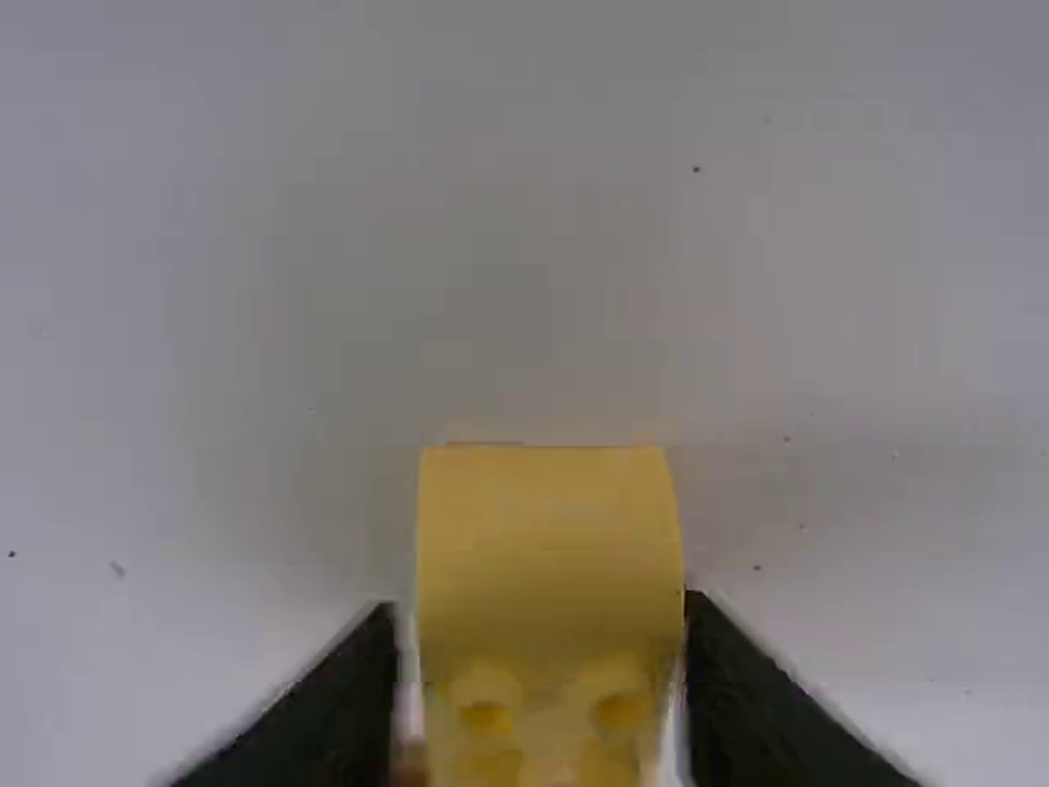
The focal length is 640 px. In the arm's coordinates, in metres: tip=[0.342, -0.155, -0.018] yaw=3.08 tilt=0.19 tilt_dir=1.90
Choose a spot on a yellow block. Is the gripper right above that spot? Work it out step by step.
Yellow block: at (551, 541)
Spot straight below the gripper: (541, 631)
Offset right in the image: about 0.001 m
Offset up in the image: about 0.025 m
Image right, in the arm's axes = (cos(yaw), sin(yaw)) = (cos(3.08), sin(3.08)) = (-0.998, 0.062)
Image up, in the arm's axes = (-sin(yaw), cos(yaw)) = (-0.062, -0.998)
Move = offset right * image right + offset up * image up = 0.001 * (-0.998, 0.062) + 0.025 * (-0.062, -0.998) = (-0.003, -0.025) m
New position = tip + move = (0.342, -0.155) + (-0.003, -0.025) = (0.339, -0.180) m
Length of the move = sqrt((-0.003)^2 + (-0.025)^2) = 0.025 m
Lined up (within 0.02 m)? 0.025 >= 0.02, so no
